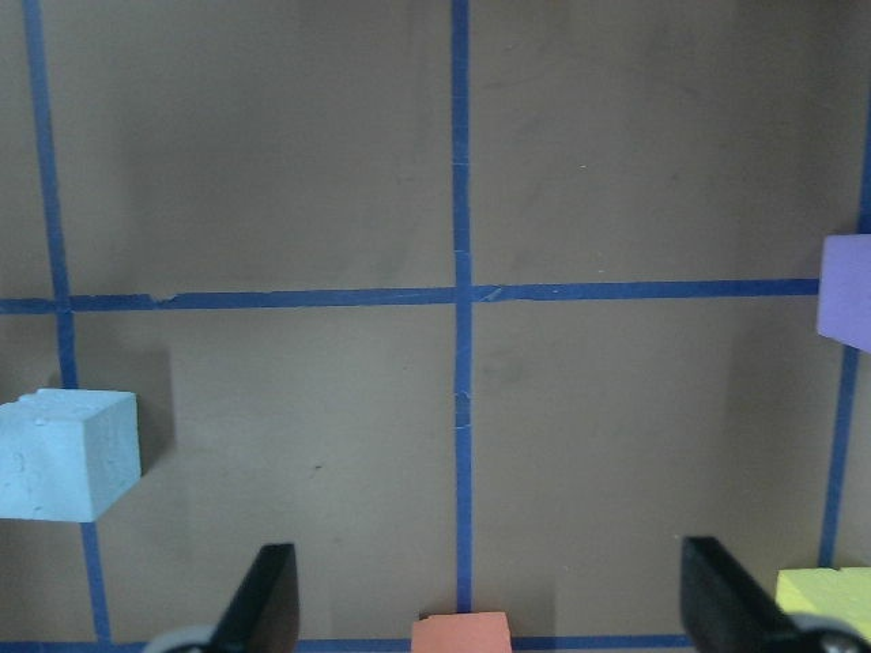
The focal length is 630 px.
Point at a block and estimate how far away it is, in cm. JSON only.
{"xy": [68, 441], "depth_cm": 34.2}
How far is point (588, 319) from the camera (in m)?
0.385
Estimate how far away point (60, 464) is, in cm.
34.4
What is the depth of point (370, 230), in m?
0.377
